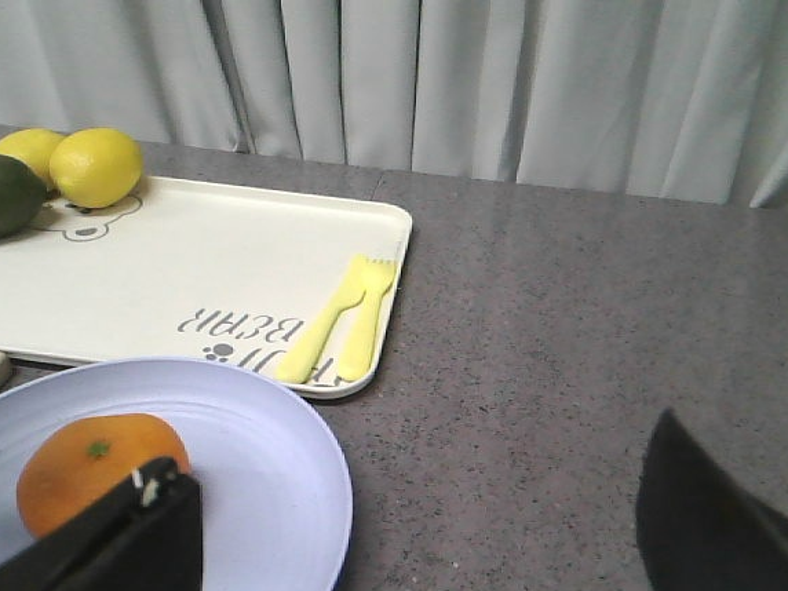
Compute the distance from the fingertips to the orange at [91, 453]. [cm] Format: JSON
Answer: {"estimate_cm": 23.7}
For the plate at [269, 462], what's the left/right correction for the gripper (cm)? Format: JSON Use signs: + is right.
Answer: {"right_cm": -7.7}
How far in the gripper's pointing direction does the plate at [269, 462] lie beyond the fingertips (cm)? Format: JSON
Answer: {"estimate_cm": 22.5}
